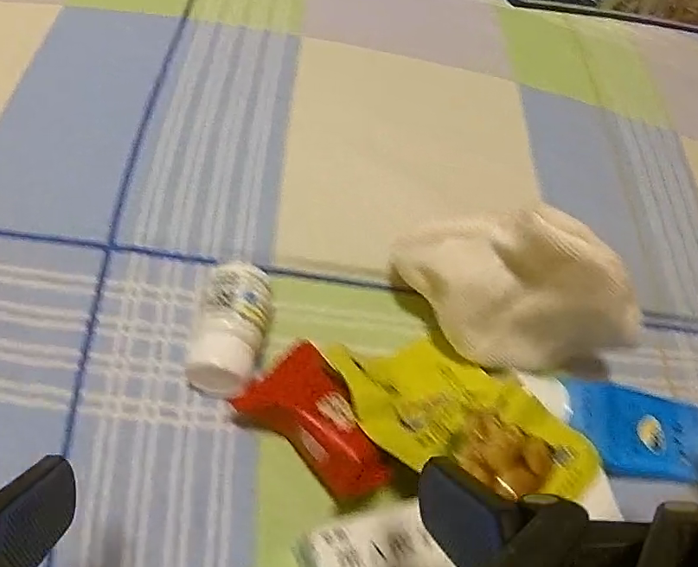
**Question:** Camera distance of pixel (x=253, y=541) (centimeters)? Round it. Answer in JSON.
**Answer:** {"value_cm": 22}

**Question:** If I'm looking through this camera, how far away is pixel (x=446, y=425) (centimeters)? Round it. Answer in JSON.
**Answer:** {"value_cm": 24}

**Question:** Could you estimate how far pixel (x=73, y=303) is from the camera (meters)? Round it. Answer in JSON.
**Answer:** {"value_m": 0.25}

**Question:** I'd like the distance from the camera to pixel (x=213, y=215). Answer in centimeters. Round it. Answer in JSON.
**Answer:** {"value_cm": 29}

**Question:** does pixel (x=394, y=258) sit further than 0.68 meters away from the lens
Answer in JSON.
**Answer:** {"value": false}

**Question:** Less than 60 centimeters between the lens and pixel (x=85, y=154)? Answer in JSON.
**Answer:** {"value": true}

